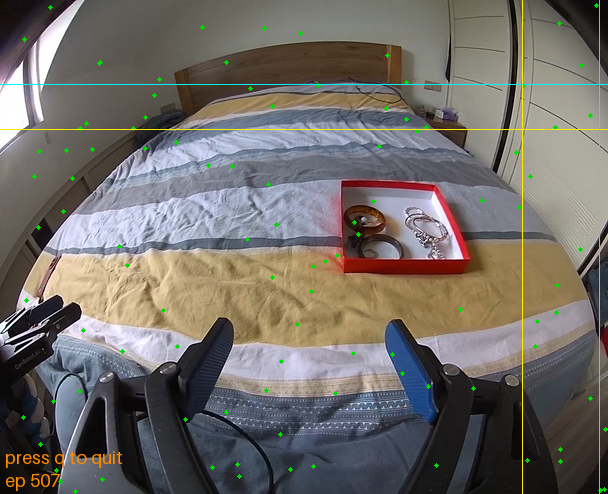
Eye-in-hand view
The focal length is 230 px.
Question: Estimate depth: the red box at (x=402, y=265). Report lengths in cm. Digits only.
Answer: 32.0

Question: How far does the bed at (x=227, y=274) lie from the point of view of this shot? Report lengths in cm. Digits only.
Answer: 35.5

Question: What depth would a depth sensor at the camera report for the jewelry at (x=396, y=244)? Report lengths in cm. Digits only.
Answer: 37.1

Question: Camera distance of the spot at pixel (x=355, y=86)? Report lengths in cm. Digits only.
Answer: 128.2

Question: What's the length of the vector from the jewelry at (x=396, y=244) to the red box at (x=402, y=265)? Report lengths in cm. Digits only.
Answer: 6.1

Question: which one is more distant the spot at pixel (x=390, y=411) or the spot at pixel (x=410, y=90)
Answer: spot at pixel (x=410, y=90)

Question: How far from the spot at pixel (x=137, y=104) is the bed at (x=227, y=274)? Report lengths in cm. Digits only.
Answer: 224.0

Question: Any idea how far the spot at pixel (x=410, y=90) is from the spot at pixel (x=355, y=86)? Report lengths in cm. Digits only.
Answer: 61.3

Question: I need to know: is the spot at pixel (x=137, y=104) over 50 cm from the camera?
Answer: Yes.

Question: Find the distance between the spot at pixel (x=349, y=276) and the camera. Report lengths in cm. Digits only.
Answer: 33.6

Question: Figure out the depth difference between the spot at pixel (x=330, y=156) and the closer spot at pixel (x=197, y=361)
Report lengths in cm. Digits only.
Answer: 54.5

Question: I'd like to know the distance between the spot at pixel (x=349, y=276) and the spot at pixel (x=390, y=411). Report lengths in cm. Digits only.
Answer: 19.5

